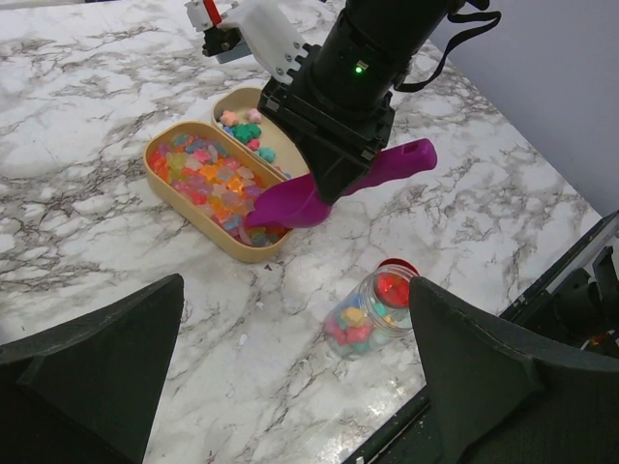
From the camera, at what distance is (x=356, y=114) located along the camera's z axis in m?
0.277

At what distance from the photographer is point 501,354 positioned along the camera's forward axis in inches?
3.02

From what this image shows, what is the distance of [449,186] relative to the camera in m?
0.599

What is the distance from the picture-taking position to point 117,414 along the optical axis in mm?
99

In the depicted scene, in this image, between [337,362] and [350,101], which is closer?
[350,101]

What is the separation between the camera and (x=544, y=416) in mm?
63

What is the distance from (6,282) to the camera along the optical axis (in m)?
0.355

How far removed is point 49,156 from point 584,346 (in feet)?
2.399

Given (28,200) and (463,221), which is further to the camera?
(463,221)

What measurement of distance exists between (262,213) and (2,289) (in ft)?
0.842

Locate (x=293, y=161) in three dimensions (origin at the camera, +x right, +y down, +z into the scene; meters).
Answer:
(-0.026, -0.103, 0.520)

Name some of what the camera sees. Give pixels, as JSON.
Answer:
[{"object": "clear jar", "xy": [368, 317]}]

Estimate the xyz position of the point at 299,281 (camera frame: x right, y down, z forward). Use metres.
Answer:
(-0.016, 0.053, 0.445)

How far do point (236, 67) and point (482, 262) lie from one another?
0.474 meters

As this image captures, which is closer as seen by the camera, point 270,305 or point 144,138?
point 270,305

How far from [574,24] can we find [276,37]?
621 mm

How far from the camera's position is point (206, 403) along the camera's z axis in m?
0.357

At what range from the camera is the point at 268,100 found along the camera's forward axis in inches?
10.66
